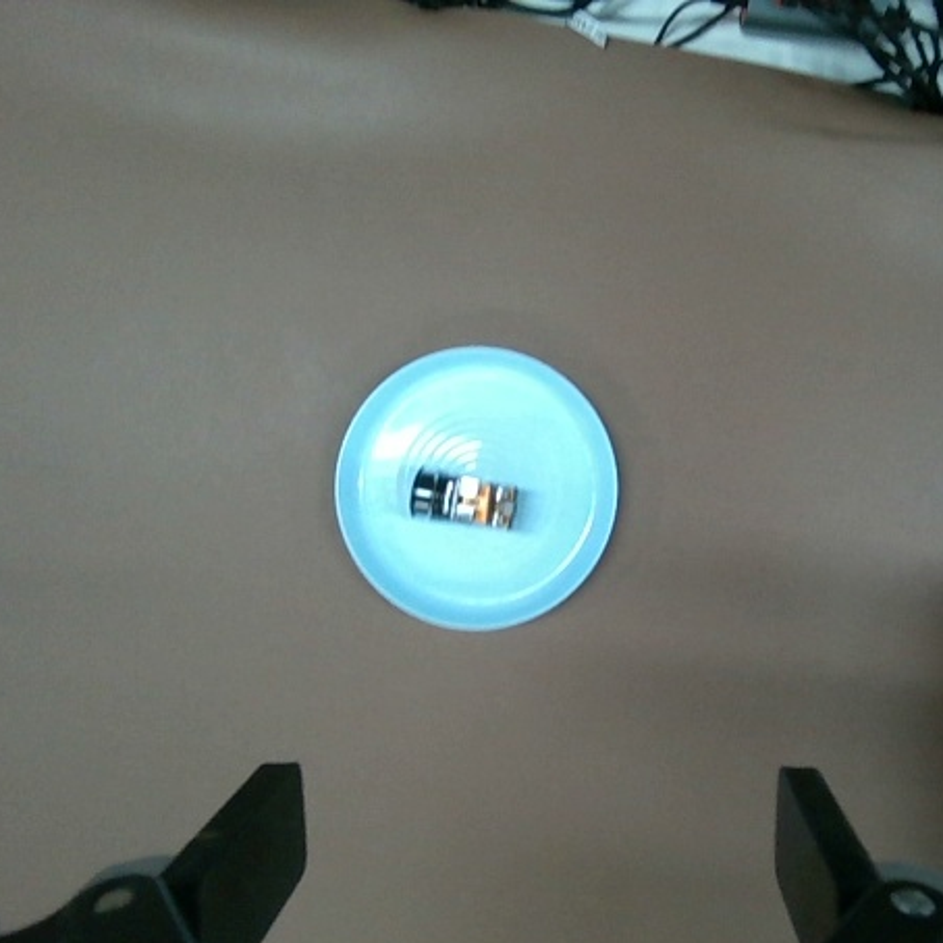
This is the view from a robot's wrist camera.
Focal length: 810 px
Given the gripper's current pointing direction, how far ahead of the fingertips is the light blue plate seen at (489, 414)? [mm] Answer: ~390 millimeters
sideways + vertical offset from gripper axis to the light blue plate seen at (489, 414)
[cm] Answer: 5.9 centimeters to the left, then 9.1 centimeters up
